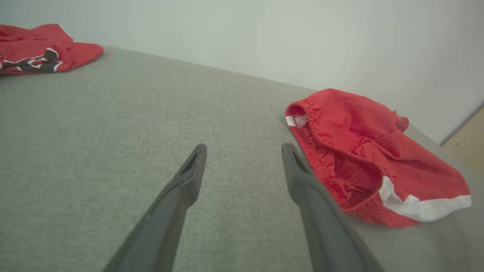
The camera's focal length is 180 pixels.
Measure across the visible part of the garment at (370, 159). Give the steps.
True size ≈ 24.5 cm
Edges: (308, 96), (430, 221)
Apparent size = √((430 − 308)² + (221 − 96)²) = 175 px
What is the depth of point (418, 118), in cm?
90.9
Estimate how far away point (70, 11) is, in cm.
46.8
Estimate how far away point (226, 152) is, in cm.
22.0
